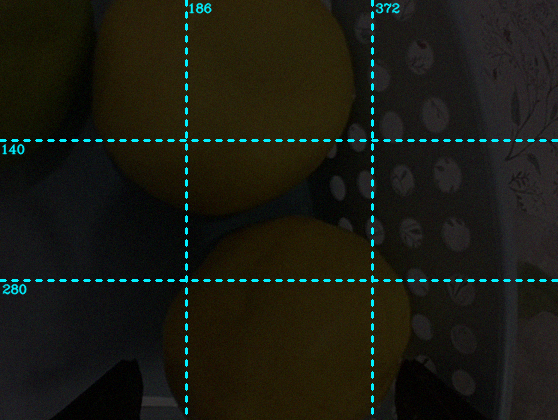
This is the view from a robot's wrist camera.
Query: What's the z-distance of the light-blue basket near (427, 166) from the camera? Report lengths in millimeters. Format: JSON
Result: {"result_mm": 84}
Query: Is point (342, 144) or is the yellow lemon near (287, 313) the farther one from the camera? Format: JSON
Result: {"result": "point (342, 144)"}
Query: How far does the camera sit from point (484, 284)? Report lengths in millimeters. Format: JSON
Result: {"result_mm": 75}
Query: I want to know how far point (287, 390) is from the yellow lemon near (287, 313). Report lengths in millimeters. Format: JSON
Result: {"result_mm": 17}
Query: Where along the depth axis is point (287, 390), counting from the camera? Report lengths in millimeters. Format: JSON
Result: {"result_mm": 68}
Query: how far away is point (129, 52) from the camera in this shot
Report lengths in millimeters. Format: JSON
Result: {"result_mm": 65}
